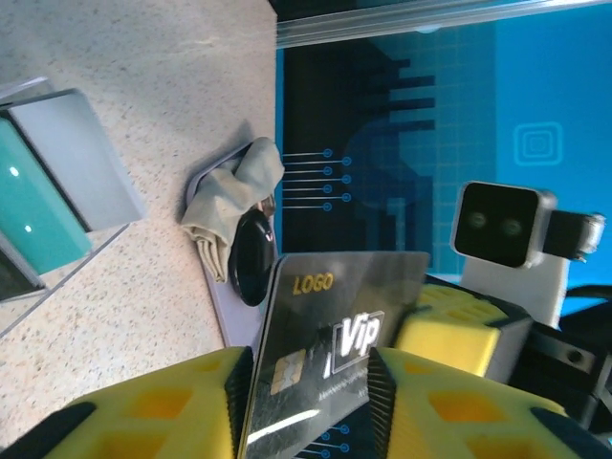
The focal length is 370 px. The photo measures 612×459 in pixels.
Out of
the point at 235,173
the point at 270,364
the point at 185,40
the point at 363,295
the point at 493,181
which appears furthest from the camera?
the point at 493,181

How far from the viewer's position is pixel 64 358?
0.28 meters

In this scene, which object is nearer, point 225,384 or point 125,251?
point 225,384

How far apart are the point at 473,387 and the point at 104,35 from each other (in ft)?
1.24

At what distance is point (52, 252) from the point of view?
0.21 m

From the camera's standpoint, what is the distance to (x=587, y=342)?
17.1 cm

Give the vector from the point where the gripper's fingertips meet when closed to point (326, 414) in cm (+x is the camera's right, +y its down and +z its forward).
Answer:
(0.5, 2.1, 1.7)

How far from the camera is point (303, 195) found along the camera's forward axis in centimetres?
78.3

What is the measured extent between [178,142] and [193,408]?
403mm

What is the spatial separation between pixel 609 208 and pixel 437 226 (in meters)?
0.28

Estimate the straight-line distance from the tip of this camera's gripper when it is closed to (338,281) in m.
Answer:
0.02

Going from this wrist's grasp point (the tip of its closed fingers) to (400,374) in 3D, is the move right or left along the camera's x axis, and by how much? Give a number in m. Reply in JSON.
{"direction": "right", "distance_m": 0.017}

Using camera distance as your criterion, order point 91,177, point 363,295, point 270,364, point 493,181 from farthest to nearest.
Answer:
point 493,181 > point 91,177 > point 363,295 > point 270,364

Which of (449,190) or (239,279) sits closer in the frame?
(239,279)

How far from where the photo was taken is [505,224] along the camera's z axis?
0.629ft

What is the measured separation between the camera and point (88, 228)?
0.25 metres

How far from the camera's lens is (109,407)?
0.06 metres

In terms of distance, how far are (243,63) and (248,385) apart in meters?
0.59

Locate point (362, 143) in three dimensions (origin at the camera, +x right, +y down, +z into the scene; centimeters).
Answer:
(11.5, -17.2, 75.3)

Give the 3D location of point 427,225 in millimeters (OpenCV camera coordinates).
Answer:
(234, -7, 714)

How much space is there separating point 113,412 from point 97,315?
11.54 inches

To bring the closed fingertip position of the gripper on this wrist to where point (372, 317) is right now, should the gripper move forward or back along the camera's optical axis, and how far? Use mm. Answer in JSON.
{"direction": "forward", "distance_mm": 24}

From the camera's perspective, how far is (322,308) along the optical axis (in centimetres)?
9.5

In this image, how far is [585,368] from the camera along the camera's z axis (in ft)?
0.54

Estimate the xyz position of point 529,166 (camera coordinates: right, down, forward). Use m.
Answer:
(0.403, -0.112, 0.666)

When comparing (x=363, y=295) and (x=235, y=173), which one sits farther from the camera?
(x=235, y=173)

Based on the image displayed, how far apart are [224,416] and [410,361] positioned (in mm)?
40
